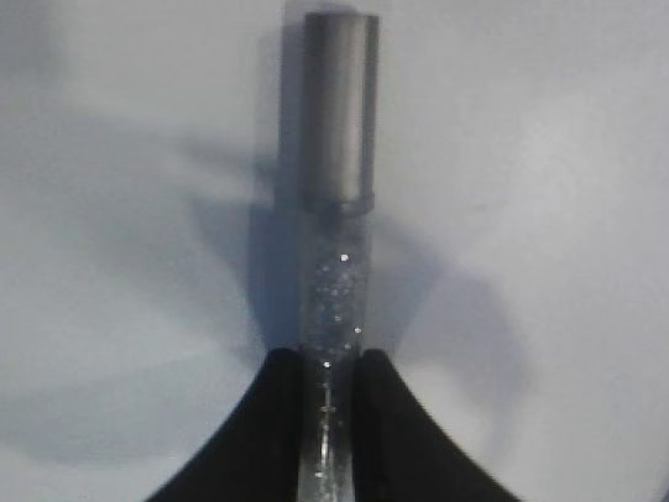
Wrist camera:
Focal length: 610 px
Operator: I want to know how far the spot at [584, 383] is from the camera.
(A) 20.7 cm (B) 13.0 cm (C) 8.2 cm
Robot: (B) 13.0 cm
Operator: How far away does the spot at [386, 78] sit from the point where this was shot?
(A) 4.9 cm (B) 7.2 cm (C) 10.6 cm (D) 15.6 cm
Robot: (C) 10.6 cm
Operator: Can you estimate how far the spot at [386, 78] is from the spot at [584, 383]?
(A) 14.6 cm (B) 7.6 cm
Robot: (B) 7.6 cm
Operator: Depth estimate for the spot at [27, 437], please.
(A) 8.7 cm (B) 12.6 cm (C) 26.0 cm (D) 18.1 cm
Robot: (B) 12.6 cm
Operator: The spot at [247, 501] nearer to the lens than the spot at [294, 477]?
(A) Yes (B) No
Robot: (A) Yes
